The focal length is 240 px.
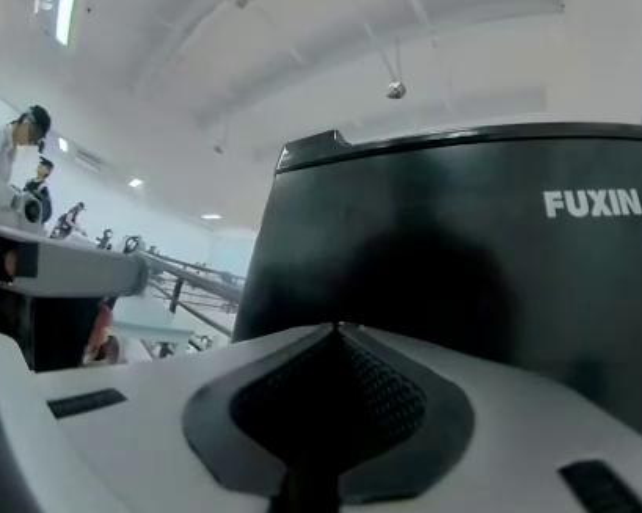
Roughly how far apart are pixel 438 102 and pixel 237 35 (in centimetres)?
289.9

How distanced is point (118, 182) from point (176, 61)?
12.884 ft

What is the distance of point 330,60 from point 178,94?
113.28 inches

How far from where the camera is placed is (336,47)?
2111 mm

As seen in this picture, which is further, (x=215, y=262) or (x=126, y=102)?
(x=215, y=262)

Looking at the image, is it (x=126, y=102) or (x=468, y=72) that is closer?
(x=468, y=72)

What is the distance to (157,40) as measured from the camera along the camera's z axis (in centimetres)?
199.1

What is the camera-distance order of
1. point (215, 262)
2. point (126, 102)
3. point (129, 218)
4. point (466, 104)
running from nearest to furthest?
point (466, 104) < point (126, 102) < point (129, 218) < point (215, 262)

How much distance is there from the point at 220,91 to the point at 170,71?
2.806ft

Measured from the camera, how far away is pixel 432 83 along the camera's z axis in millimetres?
2380

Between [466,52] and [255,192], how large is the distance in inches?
212.36

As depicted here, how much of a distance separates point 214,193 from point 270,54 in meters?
3.99

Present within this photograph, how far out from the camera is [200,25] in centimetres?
169.1

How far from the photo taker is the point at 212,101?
335.2 cm

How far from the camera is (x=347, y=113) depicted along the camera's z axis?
3.34 meters

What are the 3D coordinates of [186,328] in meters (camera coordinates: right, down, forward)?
(-0.747, 0.424, 1.263)

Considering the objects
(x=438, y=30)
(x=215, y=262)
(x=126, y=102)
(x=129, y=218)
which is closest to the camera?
(x=438, y=30)

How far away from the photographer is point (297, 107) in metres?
3.39

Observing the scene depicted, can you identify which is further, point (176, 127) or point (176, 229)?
point (176, 229)

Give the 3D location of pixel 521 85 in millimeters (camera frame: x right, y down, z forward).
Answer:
(2610, -2071, 1921)

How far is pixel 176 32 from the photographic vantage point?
1.85 metres

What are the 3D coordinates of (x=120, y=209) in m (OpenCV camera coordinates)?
(-4.917, -0.900, 4.825)

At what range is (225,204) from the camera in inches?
233.57
